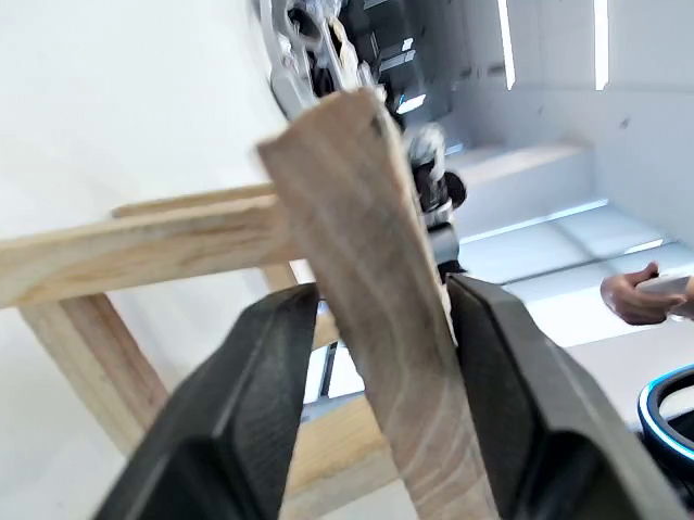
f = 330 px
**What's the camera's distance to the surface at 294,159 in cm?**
8cm

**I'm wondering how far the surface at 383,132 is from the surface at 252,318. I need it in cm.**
5cm

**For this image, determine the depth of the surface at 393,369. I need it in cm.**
9cm

